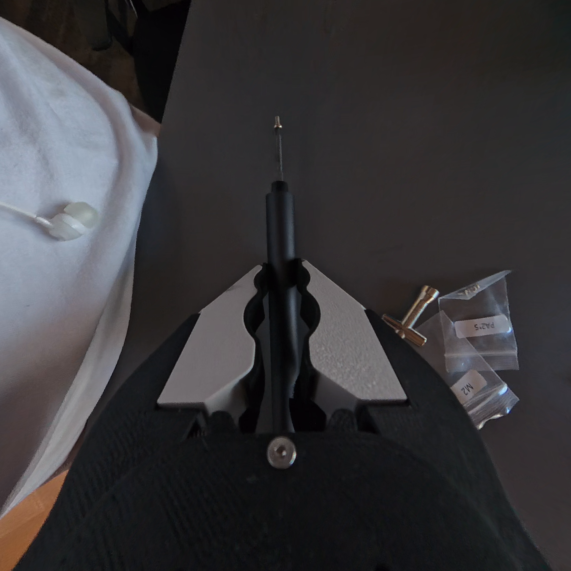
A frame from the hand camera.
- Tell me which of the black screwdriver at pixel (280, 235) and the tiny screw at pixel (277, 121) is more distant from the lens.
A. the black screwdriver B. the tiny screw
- B
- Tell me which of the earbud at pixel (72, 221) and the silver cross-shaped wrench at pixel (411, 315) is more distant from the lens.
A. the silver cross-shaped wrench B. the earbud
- A
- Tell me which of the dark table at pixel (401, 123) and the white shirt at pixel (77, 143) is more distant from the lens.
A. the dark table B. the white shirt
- A
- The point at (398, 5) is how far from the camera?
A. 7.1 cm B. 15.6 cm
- B
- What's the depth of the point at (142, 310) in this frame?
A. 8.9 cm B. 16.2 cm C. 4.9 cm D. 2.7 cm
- B
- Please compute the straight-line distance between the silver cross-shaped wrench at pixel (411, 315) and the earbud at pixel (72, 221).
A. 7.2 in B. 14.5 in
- A
